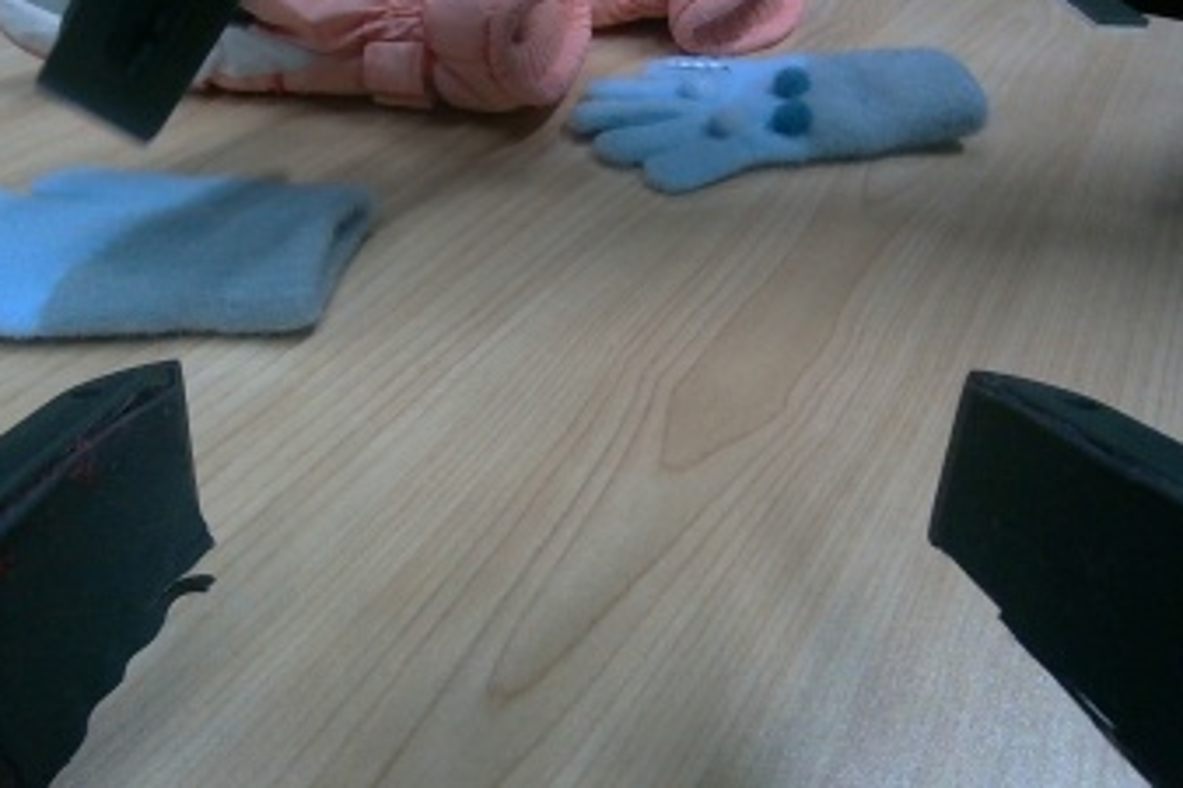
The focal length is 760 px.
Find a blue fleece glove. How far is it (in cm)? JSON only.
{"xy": [708, 117], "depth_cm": 25.6}
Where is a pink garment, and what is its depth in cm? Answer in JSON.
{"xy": [470, 40], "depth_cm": 23.3}
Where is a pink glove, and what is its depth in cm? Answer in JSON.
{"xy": [736, 12], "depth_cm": 30.3}
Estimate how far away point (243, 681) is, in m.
0.125
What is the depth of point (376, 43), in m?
0.253
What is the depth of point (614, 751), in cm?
11.7
